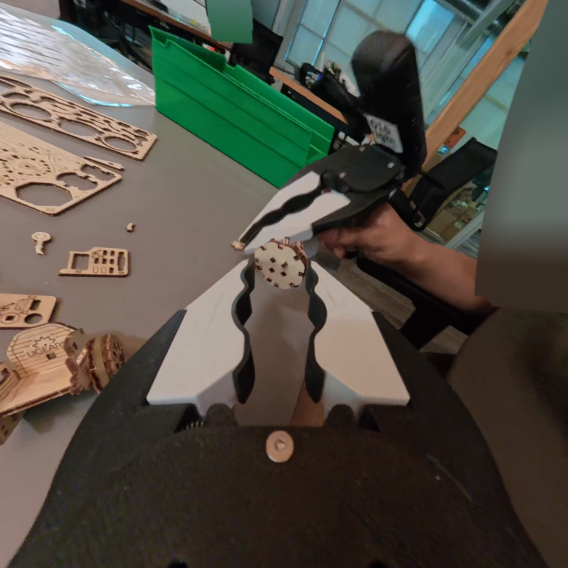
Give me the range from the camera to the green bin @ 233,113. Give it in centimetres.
36.9 cm.
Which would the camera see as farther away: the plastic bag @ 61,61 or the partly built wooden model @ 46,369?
The plastic bag.
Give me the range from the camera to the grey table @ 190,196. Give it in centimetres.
28.5 cm.
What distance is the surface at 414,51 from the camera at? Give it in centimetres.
15.0 cm.
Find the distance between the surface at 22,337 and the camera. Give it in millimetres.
110 mm.
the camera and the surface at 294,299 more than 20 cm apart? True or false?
True.
